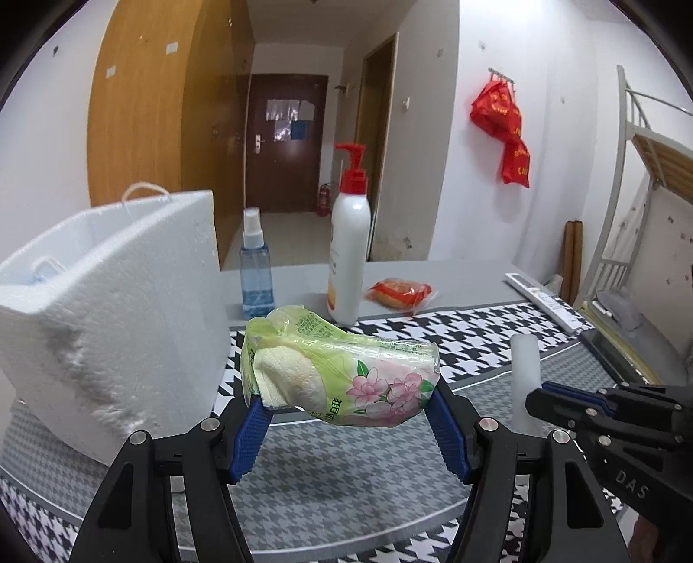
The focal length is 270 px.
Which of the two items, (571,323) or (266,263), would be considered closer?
(266,263)

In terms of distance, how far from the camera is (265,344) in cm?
9.9

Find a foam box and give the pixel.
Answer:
[111,312]

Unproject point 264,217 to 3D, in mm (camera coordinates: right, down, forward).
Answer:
(-1134, -1130, 3347)

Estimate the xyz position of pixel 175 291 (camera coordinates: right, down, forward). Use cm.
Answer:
(-10.6, -0.6, 13.9)

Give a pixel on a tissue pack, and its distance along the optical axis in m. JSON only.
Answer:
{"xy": [343, 372], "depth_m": 0.097}

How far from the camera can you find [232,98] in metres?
1.755

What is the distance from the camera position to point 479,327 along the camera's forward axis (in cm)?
33.4

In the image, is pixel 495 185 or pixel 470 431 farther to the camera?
pixel 495 185

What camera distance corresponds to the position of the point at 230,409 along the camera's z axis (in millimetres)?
84

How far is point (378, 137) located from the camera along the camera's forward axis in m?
2.264

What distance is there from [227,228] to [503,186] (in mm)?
2237

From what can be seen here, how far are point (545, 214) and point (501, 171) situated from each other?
1.971 feet

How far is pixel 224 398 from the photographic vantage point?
208mm

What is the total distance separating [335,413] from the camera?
0.099 m

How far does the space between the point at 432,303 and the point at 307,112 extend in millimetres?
3645

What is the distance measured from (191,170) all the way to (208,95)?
56.9cm

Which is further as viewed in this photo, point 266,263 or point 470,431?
point 266,263

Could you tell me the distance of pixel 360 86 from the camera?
2.065 metres
